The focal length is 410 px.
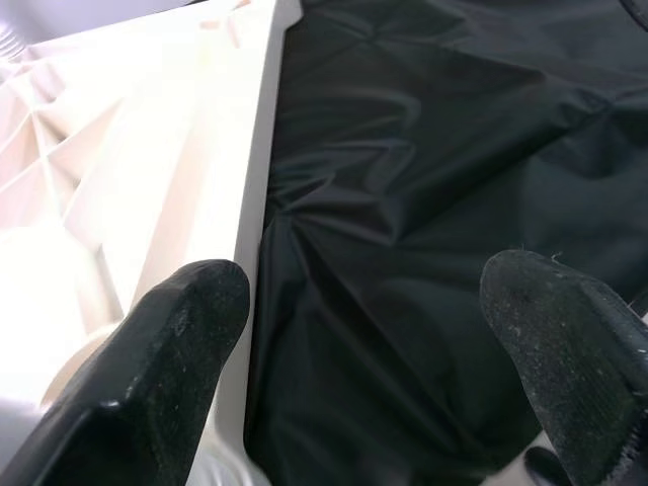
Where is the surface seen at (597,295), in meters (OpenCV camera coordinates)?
(0.046, 0.009, 0.069)

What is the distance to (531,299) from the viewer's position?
0.266ft

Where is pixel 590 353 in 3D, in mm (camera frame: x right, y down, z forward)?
(41, 18, 64)

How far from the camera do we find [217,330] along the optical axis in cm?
8.5

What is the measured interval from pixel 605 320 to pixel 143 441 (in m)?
0.07

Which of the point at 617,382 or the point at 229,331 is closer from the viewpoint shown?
the point at 617,382

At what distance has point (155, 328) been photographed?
6.4 cm

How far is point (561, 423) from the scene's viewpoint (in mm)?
74

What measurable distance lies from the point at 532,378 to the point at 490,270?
0.03 m

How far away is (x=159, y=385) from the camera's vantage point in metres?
0.06

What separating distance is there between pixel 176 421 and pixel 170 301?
19 millimetres

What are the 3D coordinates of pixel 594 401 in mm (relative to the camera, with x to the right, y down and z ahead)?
(42, 25, 65)

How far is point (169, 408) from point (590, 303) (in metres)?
0.07

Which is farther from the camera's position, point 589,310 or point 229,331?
point 229,331

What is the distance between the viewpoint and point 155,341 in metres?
0.06

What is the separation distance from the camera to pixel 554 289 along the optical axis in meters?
0.07

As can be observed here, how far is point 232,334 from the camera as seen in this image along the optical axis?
0.308 feet

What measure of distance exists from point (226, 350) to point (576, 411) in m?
0.07

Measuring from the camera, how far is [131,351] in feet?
0.20
